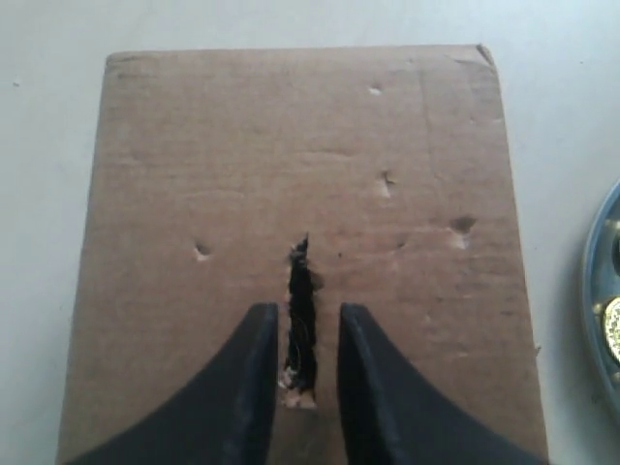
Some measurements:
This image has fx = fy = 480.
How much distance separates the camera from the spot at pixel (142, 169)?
15.4 cm
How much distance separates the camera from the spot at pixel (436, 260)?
14.1 cm
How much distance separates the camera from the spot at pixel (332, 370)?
13.4 cm
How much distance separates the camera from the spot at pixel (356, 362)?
9.0 cm
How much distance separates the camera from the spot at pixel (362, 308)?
11.3 cm
